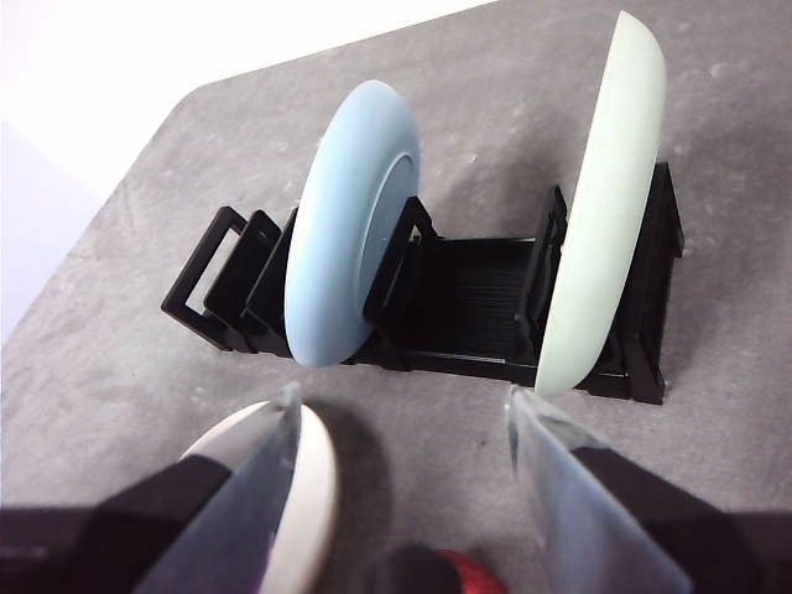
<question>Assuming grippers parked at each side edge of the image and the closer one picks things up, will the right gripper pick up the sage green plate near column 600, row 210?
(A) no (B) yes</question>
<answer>B</answer>
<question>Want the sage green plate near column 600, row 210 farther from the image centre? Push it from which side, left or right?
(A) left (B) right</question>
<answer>A</answer>
